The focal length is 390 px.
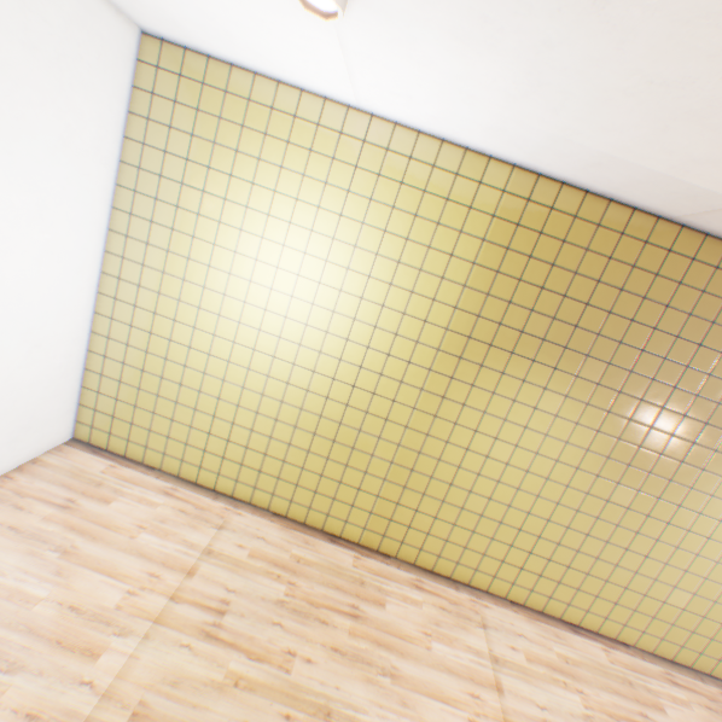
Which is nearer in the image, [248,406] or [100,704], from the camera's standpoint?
[100,704]

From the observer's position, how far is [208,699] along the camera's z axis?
108 inches

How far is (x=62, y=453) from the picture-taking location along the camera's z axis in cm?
442

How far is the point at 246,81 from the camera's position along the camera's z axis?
3588mm

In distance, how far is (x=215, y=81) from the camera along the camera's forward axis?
3.62 m

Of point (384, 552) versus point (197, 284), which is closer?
point (197, 284)

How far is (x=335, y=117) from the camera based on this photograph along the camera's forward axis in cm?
358

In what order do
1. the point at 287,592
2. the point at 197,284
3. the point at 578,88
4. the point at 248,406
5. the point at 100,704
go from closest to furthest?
the point at 578,88 < the point at 100,704 < the point at 287,592 < the point at 197,284 < the point at 248,406

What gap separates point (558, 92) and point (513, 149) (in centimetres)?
106

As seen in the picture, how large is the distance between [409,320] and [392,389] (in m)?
0.76

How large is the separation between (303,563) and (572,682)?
2.92 metres

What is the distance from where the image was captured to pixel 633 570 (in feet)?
14.4

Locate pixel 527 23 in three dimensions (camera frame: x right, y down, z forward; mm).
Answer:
(754, -1531, 1727)

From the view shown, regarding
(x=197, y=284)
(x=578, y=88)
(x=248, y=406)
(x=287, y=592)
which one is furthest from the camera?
(x=248, y=406)

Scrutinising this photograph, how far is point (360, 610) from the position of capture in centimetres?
382

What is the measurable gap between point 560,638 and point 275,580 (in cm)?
326

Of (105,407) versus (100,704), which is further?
(105,407)

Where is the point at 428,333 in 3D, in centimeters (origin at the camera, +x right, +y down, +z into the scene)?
(70, -28, 398)

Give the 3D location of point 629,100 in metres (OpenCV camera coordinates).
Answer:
(1.42, -1.37, 2.01)

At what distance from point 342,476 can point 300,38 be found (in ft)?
13.1

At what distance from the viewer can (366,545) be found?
467 centimetres

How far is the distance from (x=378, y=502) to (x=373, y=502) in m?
0.06

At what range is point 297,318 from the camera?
4081 mm
